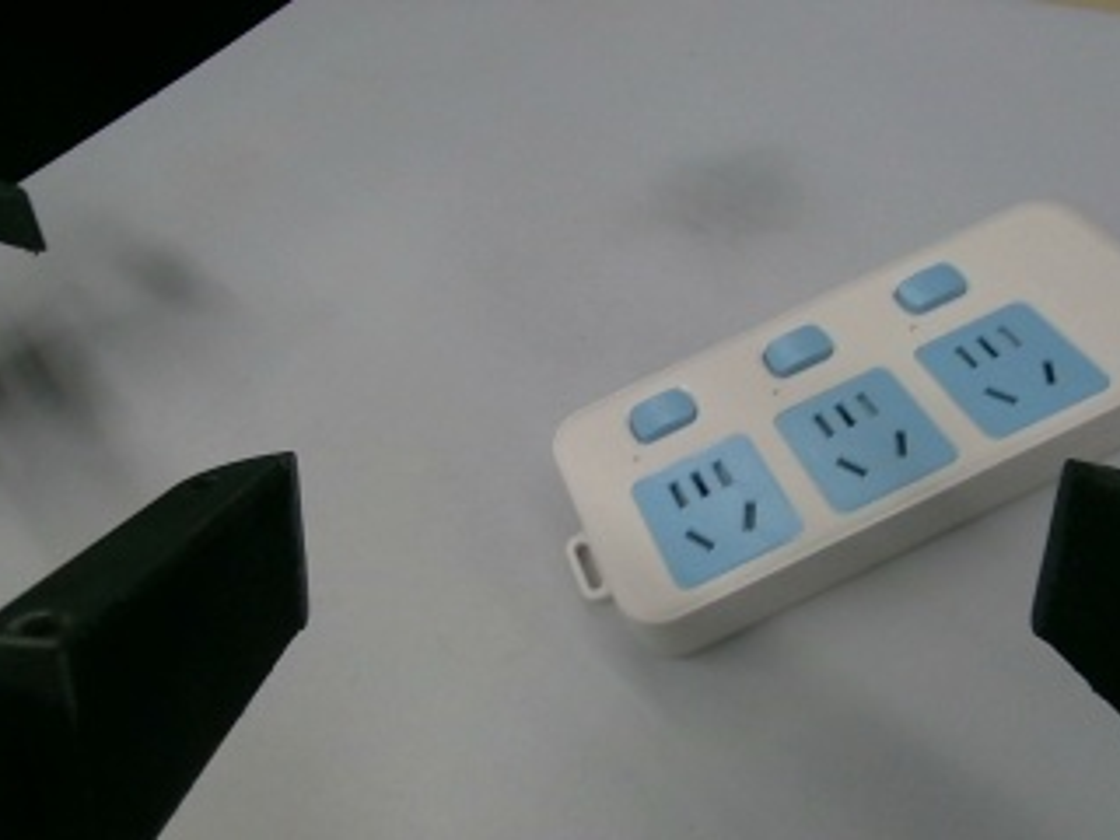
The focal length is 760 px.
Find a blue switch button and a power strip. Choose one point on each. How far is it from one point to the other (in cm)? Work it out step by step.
Blue switch button: pixel (932, 288), depth ≈ 21.4 cm
Power strip: pixel (1006, 355), depth ≈ 19.6 cm
Gap across the image ≈ 2.3 cm
Depth gap = 21.4 − 19.6 = 1.8 cm
Straight-line distance = √(gap across the image² + depth gap²) = √(2.3² + 1.8²) = 2.9 cm
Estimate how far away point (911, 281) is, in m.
0.216
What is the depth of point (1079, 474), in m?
0.086
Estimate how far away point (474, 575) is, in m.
0.235
